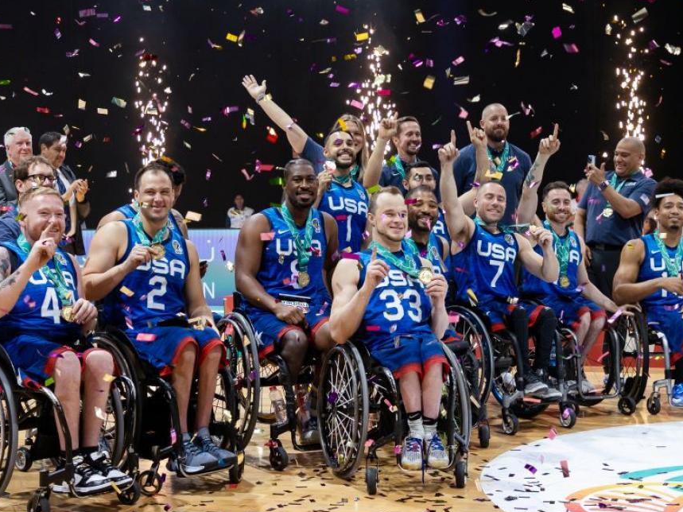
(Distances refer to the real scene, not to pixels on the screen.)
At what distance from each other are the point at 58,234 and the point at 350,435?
1.48m

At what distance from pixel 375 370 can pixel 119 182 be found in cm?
1067

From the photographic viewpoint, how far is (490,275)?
5.32 meters

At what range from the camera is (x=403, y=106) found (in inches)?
518

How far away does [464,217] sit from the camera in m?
5.33

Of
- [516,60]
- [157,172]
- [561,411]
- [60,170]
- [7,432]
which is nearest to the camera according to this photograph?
[7,432]

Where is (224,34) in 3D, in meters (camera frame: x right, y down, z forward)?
(-1.66, -3.14, 13.99)

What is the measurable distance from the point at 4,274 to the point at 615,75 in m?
9.64

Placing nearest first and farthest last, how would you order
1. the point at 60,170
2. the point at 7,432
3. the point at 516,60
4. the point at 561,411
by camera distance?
the point at 7,432, the point at 561,411, the point at 60,170, the point at 516,60

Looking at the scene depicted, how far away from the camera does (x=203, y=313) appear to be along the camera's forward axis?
4302mm

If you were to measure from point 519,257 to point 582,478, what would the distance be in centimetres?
158

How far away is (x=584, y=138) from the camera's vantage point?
1204 cm

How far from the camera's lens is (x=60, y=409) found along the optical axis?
3.54m

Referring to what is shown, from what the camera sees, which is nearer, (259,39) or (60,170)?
(60,170)

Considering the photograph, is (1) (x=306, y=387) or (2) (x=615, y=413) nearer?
(1) (x=306, y=387)

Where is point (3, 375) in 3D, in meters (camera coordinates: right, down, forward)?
(-1.19, 0.42, 3.53)

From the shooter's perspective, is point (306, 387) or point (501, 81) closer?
point (306, 387)

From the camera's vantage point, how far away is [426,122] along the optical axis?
12778mm

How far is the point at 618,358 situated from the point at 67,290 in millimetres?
3150

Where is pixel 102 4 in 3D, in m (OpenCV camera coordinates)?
(-3.31, -3.48, 13.71)

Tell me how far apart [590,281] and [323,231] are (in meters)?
2.21

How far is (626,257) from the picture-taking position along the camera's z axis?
18.9 ft

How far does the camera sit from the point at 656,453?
4.65 m
